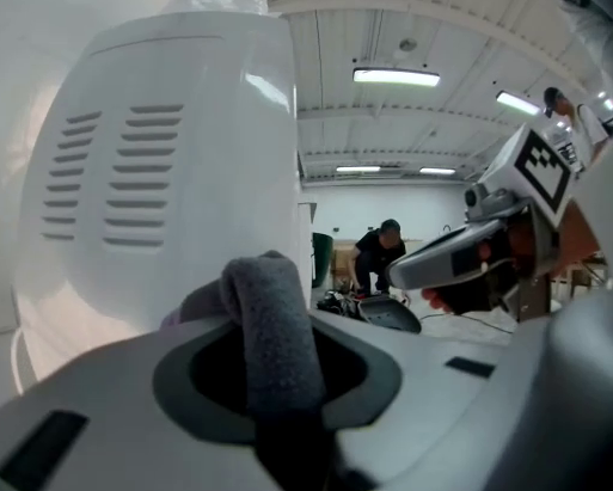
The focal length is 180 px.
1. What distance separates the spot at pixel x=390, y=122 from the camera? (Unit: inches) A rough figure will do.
around 118 in
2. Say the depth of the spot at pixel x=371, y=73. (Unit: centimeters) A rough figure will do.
around 157 cm
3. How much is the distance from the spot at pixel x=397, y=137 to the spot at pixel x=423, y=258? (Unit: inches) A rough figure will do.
around 183 in
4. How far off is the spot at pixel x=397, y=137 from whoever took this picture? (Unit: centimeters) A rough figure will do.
around 354 cm
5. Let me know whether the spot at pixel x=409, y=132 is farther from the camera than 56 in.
yes
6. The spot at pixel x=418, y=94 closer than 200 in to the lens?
yes
